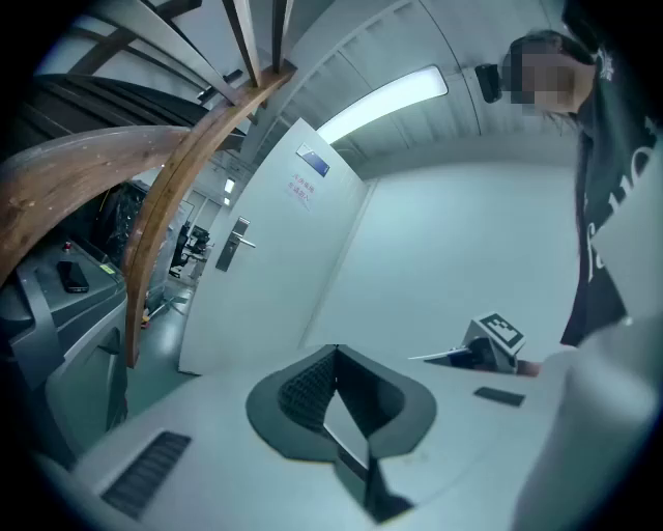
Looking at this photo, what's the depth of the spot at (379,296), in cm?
101.9 cm
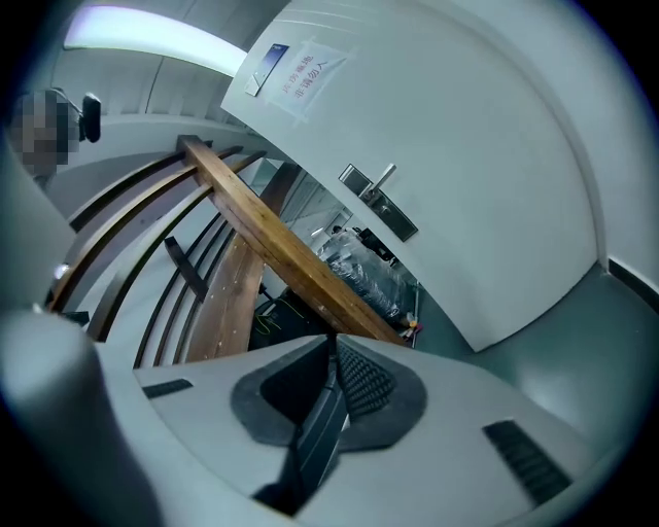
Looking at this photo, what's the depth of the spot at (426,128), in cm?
35.3 cm
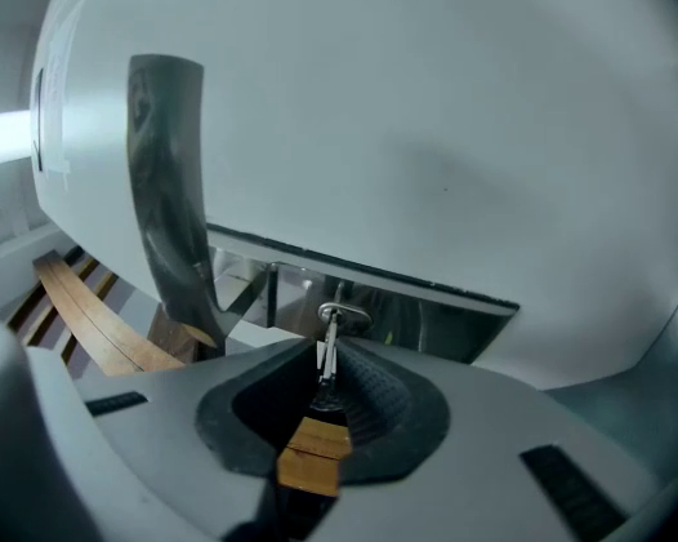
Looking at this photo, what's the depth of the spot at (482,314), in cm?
12.0 cm
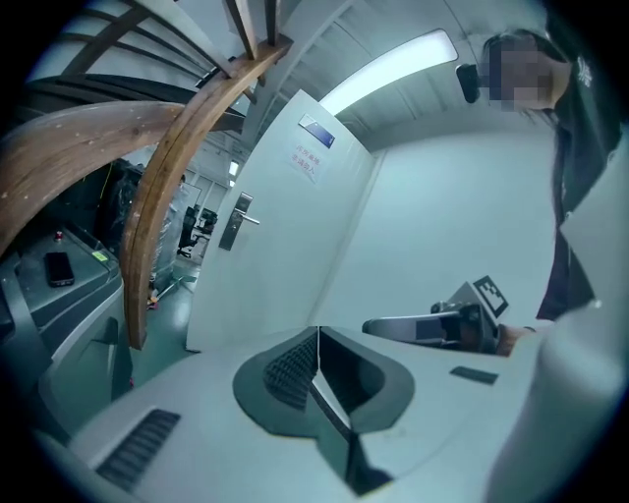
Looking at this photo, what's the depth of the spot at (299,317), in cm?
117.2 cm
